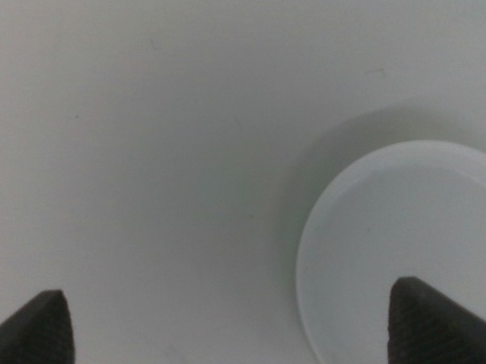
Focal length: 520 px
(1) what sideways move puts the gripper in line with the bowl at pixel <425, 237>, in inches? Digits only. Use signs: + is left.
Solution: -5.6
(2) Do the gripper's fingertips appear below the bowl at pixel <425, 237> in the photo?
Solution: yes
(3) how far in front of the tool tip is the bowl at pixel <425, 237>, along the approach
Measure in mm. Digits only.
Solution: 232
